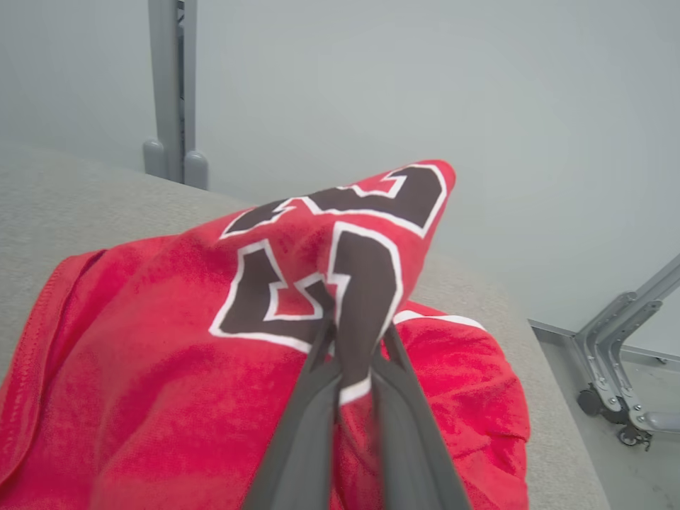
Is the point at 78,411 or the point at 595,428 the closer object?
the point at 78,411

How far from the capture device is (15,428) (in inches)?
4.96

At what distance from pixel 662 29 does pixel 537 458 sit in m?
0.622

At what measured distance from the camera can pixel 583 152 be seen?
0.597 m

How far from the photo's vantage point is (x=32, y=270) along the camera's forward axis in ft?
0.721

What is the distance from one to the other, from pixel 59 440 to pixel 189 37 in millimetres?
601

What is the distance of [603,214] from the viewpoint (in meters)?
0.659

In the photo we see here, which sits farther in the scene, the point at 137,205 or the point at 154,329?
the point at 137,205

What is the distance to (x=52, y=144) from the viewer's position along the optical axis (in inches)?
25.98

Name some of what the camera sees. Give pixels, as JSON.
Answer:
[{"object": "garment", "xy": [179, 369]}]

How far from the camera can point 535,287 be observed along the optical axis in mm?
780

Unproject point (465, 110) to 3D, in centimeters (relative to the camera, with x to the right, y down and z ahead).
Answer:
(20.3, -23.4, 57.8)

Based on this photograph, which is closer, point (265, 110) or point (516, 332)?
point (516, 332)

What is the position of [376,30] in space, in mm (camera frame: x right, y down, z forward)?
(52, -325, 525)

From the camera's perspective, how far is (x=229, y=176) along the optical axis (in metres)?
0.681

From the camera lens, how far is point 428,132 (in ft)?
1.977

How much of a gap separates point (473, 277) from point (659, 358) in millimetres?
925

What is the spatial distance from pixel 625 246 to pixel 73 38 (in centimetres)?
106.0
